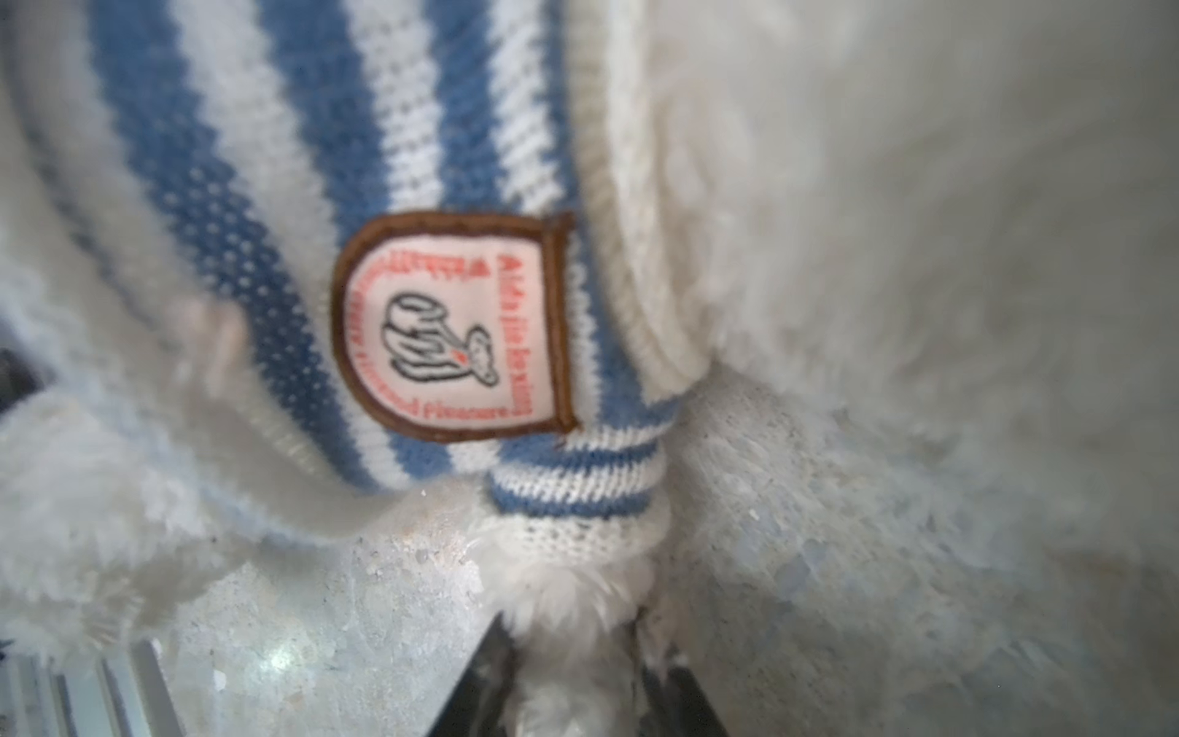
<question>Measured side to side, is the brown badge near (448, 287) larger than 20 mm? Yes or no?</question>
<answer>yes</answer>
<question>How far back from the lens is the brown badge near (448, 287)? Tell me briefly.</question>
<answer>Looking through the camera, the brown badge near (448, 287) is about 0.056 m away.</answer>
